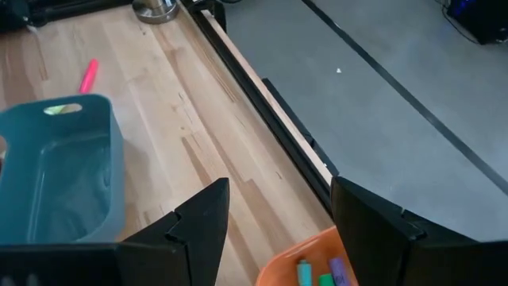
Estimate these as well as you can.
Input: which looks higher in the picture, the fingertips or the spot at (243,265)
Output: In the picture, the fingertips appear higher than the spot at (243,265).
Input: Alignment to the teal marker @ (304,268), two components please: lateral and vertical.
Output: 4.4 cm right and 19.5 cm down, roughly.
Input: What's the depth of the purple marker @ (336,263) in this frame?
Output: It's about 32.6 cm away.
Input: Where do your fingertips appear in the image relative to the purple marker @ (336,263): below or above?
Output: The fingertips appear above the purple marker @ (336,263) in the image.
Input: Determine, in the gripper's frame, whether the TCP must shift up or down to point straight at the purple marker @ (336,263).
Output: You'd move down.
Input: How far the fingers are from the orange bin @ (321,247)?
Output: Around 24.6 cm to the orange bin.
